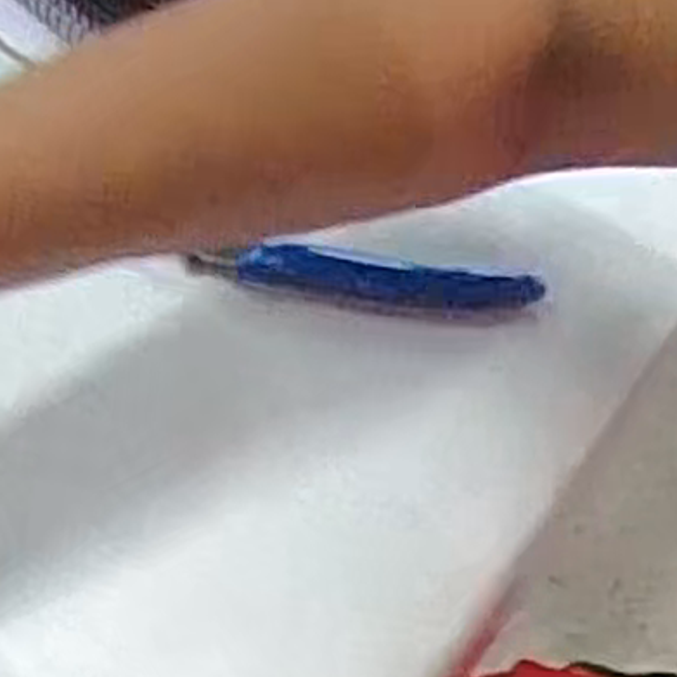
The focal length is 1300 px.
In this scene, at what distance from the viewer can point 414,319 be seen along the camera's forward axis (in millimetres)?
411

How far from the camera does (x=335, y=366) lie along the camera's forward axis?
0.39 metres

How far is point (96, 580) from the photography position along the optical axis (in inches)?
13.20

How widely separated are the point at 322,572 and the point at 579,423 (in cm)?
10.2

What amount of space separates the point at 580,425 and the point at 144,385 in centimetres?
13.4

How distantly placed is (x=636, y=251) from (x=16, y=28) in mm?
231

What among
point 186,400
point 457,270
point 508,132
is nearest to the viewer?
point 508,132

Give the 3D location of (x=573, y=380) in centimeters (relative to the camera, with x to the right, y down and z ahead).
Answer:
(7.3, 1.3, 41.5)

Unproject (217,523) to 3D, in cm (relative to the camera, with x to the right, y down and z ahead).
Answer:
(-3.3, 5.0, 35.2)

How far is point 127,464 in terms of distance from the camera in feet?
1.18

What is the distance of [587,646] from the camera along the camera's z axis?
51.04 inches

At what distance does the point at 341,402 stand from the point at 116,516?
0.08 m

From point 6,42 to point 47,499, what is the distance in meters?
0.19

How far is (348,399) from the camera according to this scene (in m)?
0.39

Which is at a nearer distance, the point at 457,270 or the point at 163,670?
the point at 163,670

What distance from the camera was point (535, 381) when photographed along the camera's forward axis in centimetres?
40.9

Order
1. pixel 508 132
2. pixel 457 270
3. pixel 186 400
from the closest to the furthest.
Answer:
pixel 508 132, pixel 186 400, pixel 457 270

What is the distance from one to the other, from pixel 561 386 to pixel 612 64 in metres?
0.13

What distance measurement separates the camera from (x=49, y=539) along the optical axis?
0.34m

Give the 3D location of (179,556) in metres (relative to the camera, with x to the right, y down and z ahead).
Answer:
(-0.042, 0.058, 0.343)

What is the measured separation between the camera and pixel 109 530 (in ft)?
1.13

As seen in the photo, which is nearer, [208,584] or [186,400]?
[208,584]

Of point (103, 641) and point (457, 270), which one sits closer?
point (103, 641)
